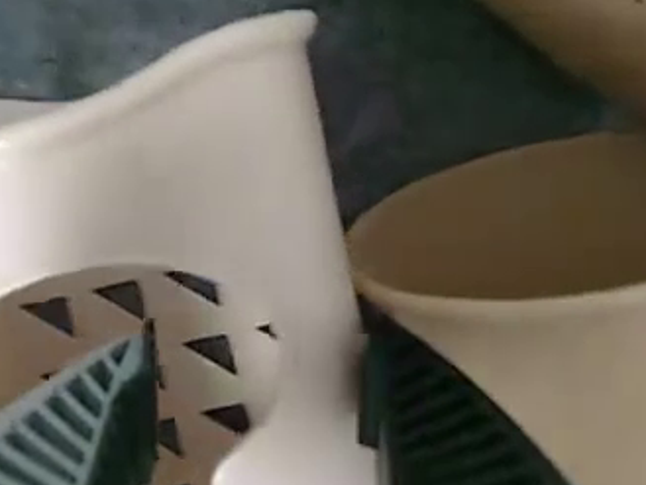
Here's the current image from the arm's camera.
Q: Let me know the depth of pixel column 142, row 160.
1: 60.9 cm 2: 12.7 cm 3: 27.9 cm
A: 2
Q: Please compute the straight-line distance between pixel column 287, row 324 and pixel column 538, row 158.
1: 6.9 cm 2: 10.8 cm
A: 1
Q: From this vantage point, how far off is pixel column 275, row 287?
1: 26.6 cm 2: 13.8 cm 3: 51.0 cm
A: 2
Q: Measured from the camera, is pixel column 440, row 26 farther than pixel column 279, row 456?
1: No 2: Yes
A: 2
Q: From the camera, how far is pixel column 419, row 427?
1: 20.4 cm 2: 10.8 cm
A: 2
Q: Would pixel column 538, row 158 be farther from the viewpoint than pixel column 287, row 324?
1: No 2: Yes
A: 2
